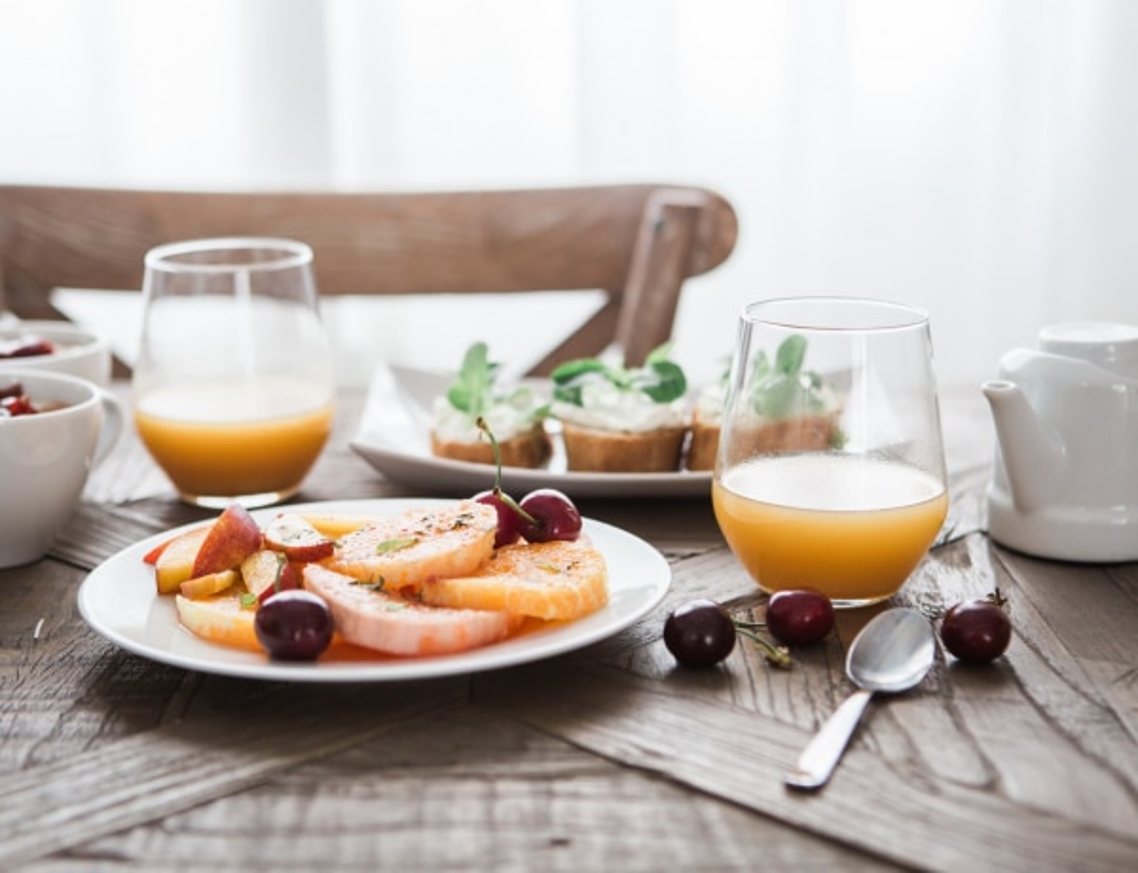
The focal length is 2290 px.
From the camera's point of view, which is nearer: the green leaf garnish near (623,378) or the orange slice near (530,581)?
Of the two, the green leaf garnish near (623,378) and the orange slice near (530,581), the one nearest the camera is the orange slice.
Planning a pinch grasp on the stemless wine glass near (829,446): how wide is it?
In reality, the stemless wine glass near (829,446) is 0.080 m wide.
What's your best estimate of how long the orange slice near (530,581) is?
Judging from the image, the orange slice near (530,581) is about 0.064 m long.
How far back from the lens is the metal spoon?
The depth at the metal spoon is 0.760 m.
